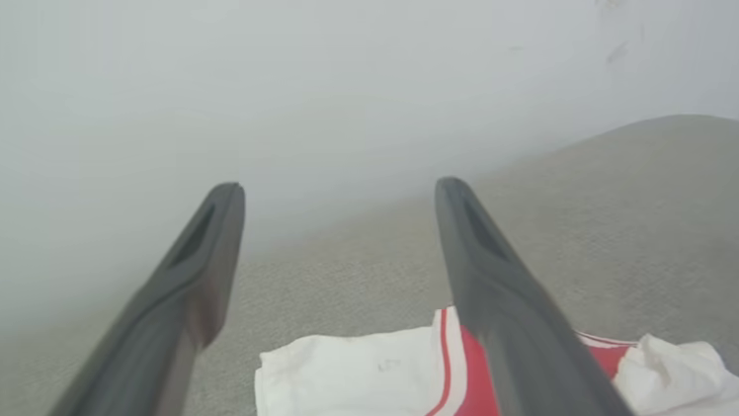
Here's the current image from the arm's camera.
Input: Less than 14 centimetres from the camera: is that where the garment located at (345, 402) is? (Y/N)
Output: N
Input: Range to the spot at (472, 41) in cm? Roughly is fine. Write numbers in words.
Output: Sixty-one centimetres
Input: I'd like to know which is nearer the camera: the spot at (263, 405) or the spot at (406, 172).
Output: The spot at (263, 405)
Input: Which of the spot at (735, 357) or the spot at (256, 244) is the shorter distance from the camera?
Output: The spot at (735, 357)
Input: Give the depth of the spot at (563, 61) relative to the camera. I need it in cm. Roughly is fine. Write numbers in words.
Output: Seventy centimetres
Input: At what distance from the camera does the spot at (157, 370) appear in cm? Roughly is fine. Write numbers in words.
Output: Seven centimetres
